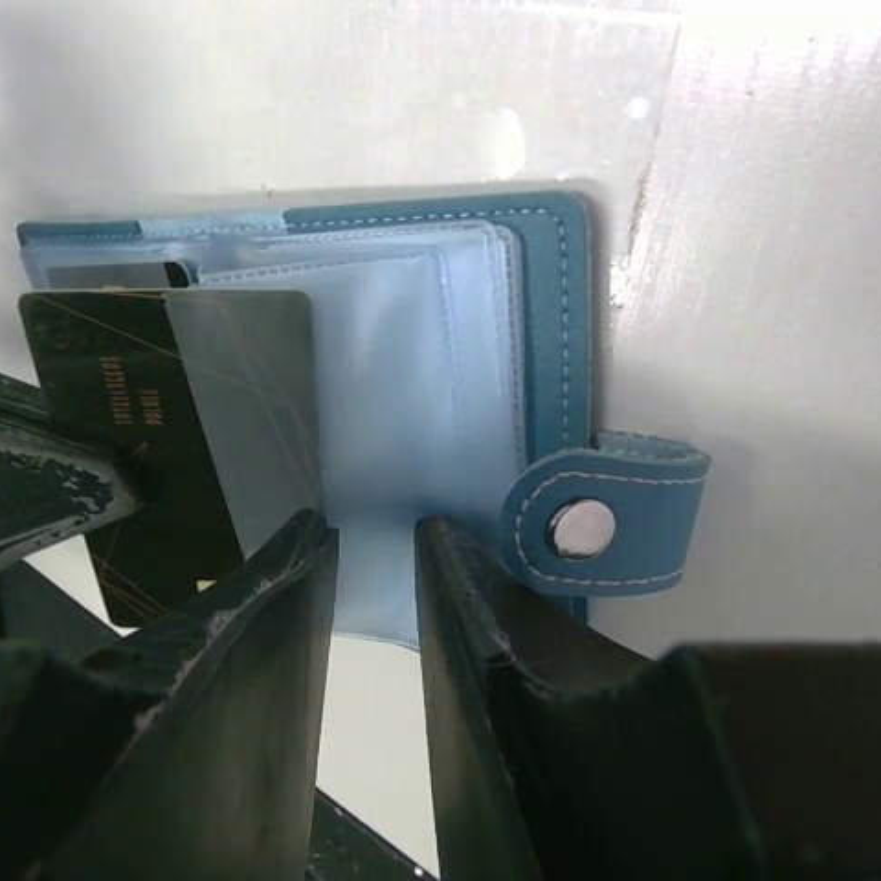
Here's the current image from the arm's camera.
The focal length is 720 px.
**Question:** If the gripper fingers can only open to 2.2 cm, is the metal snap too wide to fit between them?
**Answer:** No.

**Question:** Which side of the image would the metal snap move toward on its way to the credit card, the left or the right?
**Answer:** left

